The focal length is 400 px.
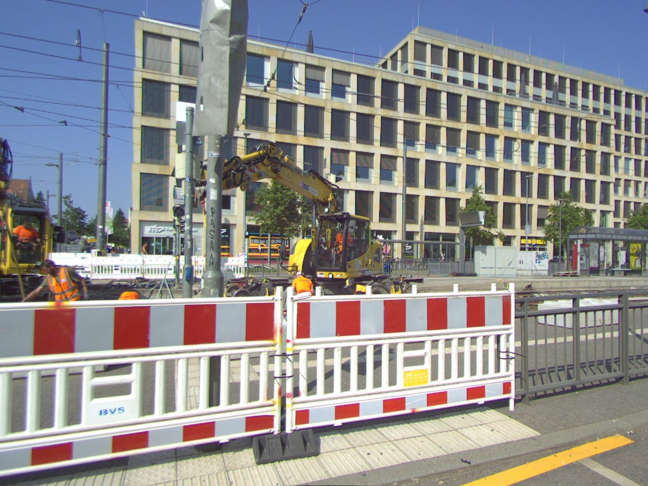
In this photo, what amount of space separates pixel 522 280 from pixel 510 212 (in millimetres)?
32555

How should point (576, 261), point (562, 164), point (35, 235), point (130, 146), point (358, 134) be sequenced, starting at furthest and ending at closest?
point (562, 164)
point (130, 146)
point (576, 261)
point (35, 235)
point (358, 134)

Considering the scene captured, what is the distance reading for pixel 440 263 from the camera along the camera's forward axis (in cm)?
2249

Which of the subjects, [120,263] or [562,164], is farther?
[562,164]

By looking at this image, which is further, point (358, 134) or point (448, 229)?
point (448, 229)

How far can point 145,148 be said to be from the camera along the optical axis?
3313 cm

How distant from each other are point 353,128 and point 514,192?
163 feet

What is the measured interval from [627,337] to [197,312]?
10.8 meters

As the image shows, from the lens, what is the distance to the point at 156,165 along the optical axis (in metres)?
33.1

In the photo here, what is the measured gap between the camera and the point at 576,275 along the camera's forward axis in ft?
70.3

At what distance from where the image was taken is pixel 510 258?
75.6ft

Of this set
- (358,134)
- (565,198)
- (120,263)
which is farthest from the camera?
(565,198)

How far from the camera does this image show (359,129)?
3.08 meters

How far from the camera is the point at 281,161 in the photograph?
422 inches

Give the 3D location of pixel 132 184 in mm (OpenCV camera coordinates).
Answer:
(-15368, -4569, 32451)

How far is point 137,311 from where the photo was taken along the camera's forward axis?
5.15 meters

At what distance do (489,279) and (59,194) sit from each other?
3642 cm

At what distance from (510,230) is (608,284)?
28.0 m

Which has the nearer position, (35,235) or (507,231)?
(35,235)

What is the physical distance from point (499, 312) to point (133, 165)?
34080 millimetres

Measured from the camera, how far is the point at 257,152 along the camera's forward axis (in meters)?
10.1

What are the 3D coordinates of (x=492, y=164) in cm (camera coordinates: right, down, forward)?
(1941, -868, 4564)

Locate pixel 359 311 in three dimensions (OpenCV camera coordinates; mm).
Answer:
(746, 1356, 8218)
